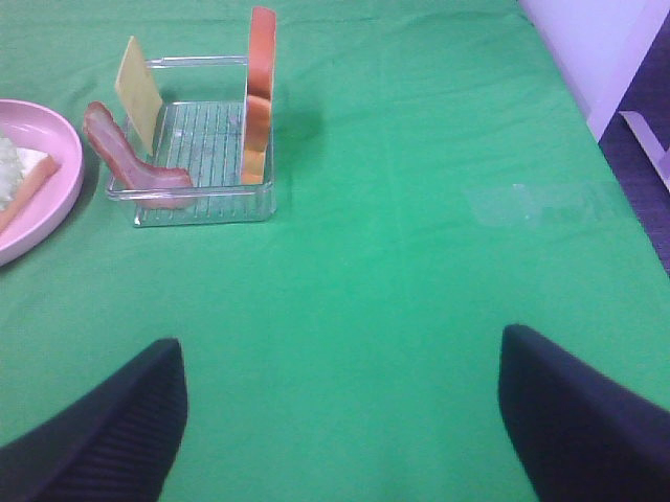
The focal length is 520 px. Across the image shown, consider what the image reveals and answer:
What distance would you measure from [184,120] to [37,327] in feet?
0.820

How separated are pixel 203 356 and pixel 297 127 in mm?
263

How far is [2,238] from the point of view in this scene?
0.437 m

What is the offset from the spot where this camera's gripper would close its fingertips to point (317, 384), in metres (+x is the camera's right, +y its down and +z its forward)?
(-0.012, 0.074, 0.244)

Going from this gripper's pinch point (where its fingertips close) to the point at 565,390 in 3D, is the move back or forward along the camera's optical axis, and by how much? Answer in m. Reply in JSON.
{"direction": "back", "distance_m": 0.029}

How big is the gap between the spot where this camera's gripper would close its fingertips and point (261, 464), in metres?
0.245

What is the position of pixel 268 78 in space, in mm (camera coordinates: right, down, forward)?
(-51, -119, 407)

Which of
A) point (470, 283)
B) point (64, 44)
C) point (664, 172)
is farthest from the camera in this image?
point (664, 172)

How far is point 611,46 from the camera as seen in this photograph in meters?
0.588

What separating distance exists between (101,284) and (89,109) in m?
0.137

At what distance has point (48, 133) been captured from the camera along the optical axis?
0.503 meters

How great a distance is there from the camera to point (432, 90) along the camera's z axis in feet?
1.917

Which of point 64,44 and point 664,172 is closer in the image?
point 64,44

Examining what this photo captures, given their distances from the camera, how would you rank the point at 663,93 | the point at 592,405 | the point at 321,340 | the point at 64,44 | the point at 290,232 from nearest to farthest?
the point at 592,405 → the point at 321,340 → the point at 290,232 → the point at 64,44 → the point at 663,93

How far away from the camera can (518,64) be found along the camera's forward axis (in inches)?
24.36

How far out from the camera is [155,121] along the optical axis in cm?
53.7

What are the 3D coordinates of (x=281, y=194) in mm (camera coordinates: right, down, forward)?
(-49, -35, 479)

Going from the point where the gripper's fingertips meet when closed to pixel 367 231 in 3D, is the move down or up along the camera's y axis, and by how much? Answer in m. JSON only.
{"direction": "up", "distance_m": 0.032}

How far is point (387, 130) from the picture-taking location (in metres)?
0.539

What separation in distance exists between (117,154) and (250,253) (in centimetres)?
13.6

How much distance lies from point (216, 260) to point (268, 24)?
7.59 inches

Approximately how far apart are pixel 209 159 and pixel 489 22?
41.2cm

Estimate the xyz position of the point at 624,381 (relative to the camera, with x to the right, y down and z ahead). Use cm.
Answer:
(20.3, 10.4, 37.0)

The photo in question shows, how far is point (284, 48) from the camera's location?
2.068 ft

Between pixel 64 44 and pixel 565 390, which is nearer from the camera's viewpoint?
pixel 565 390

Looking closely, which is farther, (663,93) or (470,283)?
(663,93)

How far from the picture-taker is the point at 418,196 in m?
0.481
